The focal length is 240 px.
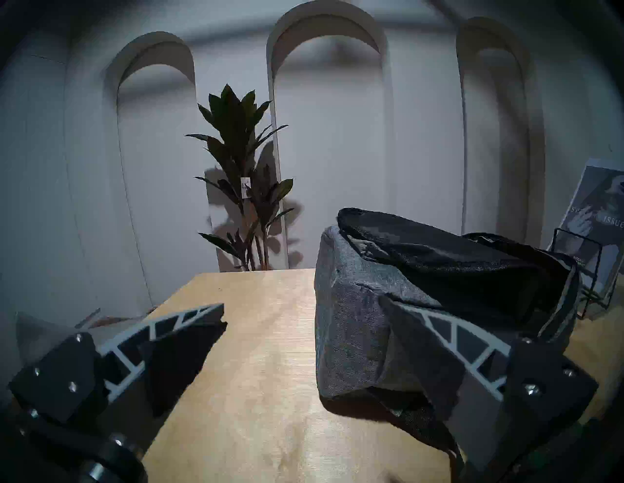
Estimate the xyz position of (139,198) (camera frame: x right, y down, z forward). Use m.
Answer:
(-1.360, -0.334, 1.776)

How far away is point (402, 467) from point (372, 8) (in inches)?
82.11

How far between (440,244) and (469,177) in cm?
193.5

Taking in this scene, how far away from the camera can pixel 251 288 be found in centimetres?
57.0

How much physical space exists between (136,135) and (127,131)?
9.5cm

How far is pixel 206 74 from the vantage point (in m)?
1.397

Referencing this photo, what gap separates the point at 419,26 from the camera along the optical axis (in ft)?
4.269

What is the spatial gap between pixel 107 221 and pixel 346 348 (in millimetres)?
2143

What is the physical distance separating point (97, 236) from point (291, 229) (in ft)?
5.133

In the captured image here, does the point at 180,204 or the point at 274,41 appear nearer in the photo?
the point at 274,41

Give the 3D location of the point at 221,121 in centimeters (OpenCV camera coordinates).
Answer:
(-45.1, -62.2, 118.6)

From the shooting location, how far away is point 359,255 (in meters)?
0.252

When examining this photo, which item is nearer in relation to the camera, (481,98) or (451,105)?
(451,105)

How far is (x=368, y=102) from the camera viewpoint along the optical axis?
63.31 inches

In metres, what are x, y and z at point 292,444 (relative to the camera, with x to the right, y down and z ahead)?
(-0.016, 0.204, 0.209)

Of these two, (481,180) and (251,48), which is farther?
(481,180)

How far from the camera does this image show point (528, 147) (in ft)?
5.362

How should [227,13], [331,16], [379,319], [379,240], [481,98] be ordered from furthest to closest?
[481,98] → [331,16] → [227,13] → [379,240] → [379,319]

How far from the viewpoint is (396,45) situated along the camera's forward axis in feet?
4.415

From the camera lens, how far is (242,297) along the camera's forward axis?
0.524 metres

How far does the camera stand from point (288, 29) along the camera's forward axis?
4.883 ft

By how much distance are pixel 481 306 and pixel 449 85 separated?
5.907ft

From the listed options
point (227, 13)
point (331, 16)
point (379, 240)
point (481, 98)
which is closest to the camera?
point (379, 240)
